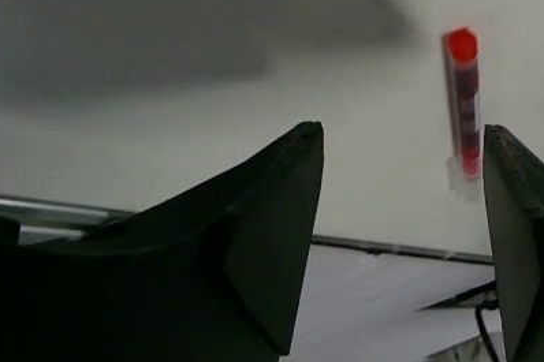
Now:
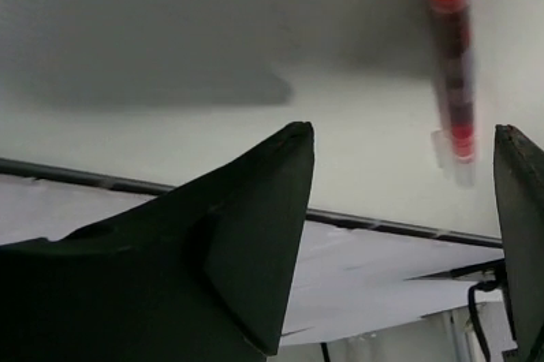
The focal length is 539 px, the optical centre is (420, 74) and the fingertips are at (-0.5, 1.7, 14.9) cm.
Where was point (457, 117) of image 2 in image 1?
[467, 143]
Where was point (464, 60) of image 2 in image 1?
[474, 100]
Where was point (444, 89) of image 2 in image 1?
[458, 123]
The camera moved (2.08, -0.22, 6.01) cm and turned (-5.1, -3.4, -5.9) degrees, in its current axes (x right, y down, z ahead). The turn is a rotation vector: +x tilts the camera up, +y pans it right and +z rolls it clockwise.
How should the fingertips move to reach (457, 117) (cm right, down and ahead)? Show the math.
In image 1: (467, 143)
Lens distortion: small
Corrected for the turn = (467, 143) rotated by (5.1, 3.4, 5.9) degrees = (494, 101)
Shift in x = 494 - 457 = 37 px
Pixels from centre = 494 - 420 = 74 px
Depth = (focal length * move right - pixels from centre * move ahead) / shift = (539 * 2.08 - 74 * 6.01) / 37 = (1121.12 - 444.74) / 37 = 676.38 / 37 = 18.3 cm
Right of the camera = (x - centre x) * depth / focal length = (457 - 420) * 18.3 / 539 = 1.3 cm
Down from the camera = (y - centre y) * depth / focal length = (117 - 74) * 18.3 / 539 = 1.5 cm
Offset = (right, down, depth) - fingertips = (1.3, 1.5, 18.3) - (-0.5, 1.7, 14.9) = (1.8, -0.2, 3.4) cm
Between the fingers? no
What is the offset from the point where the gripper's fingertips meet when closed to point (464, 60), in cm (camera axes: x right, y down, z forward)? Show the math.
In image 1: (474, 100)
Lens distortion: small
Corrected for the turn = (474, 100) rotated by (5.1, 3.4, 5.9) degrees = (506, 59)
Shift in x = 506 - 464 = 42 px
Pixels from centre = 506 - 420 = 86 px
Depth = (focal length * move right - pixels from centre * move ahead) / shift = (539 * 2.08 - 86 * 6.01) / 42 = (1121.12 - 516.86) / 42 = 604.26 / 42 = 14.4 cm
Right of the camera = (x - centre x) * depth / focal length = (464 - 420) * 14.4 / 539 = 1.2 cm
Down from the camera = (y - centre y) * depth / focal length = (60 - 74) * 14.4 / 539 = -0.4 cm
Offset = (right, down, depth) - fingertips = (1.2, -0.4, 14.4) - (-0.5, 1.7, 14.9) = (1.7, -2.1, -0.5) cm
Between the fingers? maybe
